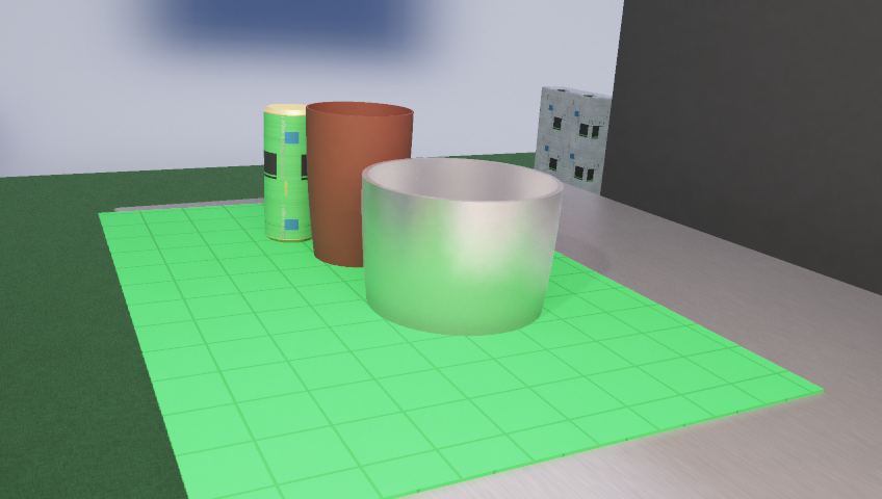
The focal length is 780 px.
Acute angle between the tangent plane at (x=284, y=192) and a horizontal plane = 90 deg
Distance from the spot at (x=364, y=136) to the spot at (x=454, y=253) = 173mm
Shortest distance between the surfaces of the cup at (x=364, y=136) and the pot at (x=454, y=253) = 16mm
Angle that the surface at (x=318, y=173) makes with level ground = 88 deg
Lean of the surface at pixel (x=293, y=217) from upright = 0 deg
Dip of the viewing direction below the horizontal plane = 17 deg
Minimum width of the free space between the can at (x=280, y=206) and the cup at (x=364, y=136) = 10mm
